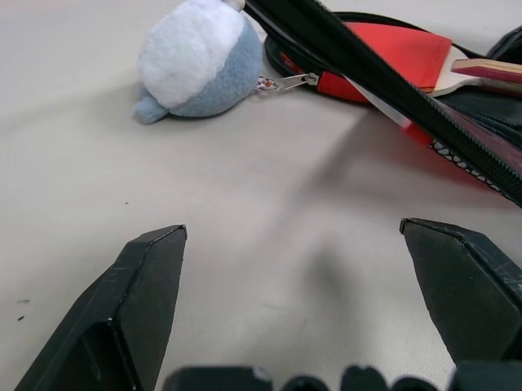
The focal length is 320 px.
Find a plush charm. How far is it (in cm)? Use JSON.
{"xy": [200, 63], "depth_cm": 17.6}
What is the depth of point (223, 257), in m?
0.133
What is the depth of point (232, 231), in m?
0.144
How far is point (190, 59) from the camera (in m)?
0.175
